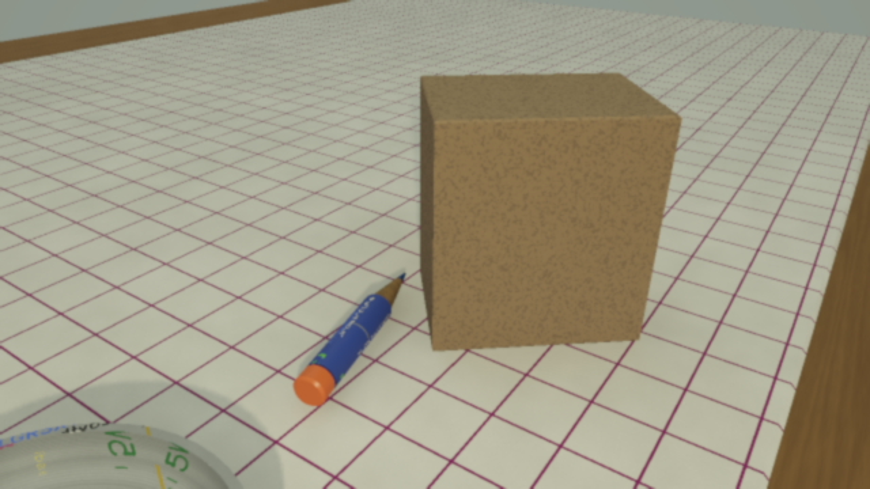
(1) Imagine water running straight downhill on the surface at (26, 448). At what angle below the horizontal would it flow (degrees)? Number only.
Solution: 81
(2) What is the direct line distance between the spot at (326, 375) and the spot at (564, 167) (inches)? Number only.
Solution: 4.4
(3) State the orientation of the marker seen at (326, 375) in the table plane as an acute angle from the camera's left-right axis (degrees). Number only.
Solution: 69
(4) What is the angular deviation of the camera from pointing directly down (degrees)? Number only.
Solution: 62
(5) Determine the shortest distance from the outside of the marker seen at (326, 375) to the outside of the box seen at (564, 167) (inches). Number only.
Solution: 0.3
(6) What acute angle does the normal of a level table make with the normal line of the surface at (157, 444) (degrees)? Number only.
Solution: 80
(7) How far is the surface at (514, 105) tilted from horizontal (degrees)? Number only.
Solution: 0
